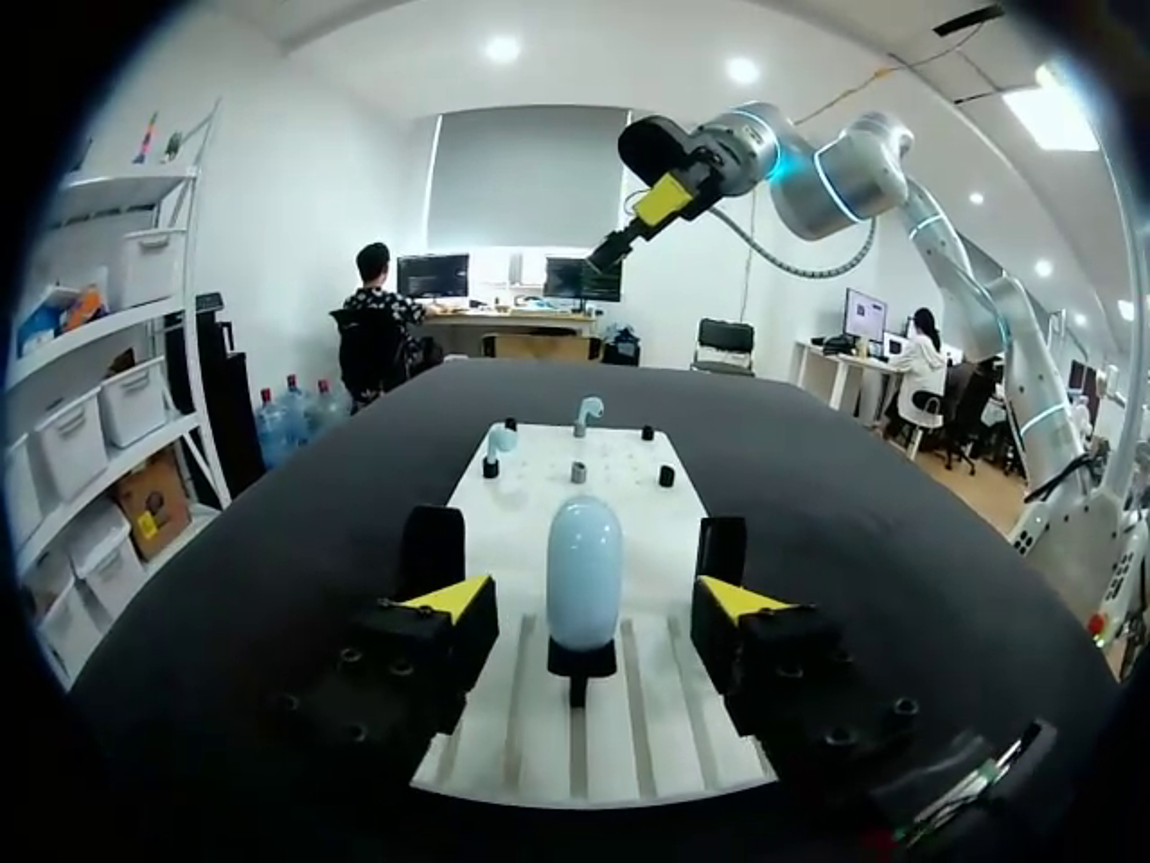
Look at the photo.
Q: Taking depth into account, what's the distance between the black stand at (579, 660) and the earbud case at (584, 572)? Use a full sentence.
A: As the crow flies, the black stand to the earbud case is 2.9 centimetres.
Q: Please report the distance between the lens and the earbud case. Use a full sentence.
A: The estimated depth of the earbud case from the camera is 10.2 centimetres.
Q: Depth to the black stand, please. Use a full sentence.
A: From the viewpoint of this photo, the black stand is 10.0 centimetres away.
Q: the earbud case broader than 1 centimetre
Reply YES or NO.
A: YES
